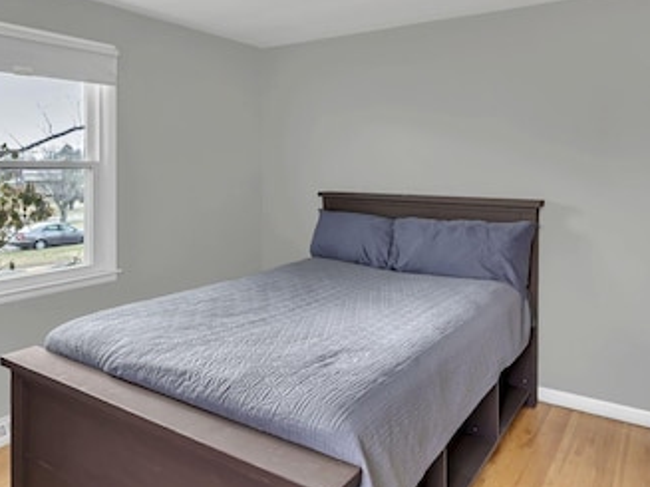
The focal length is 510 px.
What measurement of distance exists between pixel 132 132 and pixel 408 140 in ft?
5.84

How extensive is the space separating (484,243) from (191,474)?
195 cm

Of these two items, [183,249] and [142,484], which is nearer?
[142,484]

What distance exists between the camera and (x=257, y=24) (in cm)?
336

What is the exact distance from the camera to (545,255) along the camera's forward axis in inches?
117

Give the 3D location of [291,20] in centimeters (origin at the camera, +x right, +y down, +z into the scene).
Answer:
(-22, -149, 326)

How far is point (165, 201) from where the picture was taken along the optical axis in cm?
349

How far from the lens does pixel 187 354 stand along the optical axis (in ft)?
6.03

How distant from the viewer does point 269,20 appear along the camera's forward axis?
3.26 m

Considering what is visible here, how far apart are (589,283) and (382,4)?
1997 millimetres

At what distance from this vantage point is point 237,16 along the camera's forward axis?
10.4 feet

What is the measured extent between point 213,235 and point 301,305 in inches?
61.9

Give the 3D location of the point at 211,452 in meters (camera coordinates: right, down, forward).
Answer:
(-0.30, 0.54, 1.47)

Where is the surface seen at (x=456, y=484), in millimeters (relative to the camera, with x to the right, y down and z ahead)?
(547, 966, 2230)

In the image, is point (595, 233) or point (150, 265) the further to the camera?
point (150, 265)

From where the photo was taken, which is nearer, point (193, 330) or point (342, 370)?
point (342, 370)

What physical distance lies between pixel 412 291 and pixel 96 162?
2001mm

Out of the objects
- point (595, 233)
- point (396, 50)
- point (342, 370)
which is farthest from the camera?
point (396, 50)

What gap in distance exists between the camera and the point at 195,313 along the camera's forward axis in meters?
2.30

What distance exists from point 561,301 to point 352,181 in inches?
62.8

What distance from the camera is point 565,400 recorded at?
119 inches

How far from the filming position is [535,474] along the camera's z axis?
2.40 m

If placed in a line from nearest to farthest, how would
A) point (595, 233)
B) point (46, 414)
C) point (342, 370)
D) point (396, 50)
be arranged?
point (342, 370), point (46, 414), point (595, 233), point (396, 50)
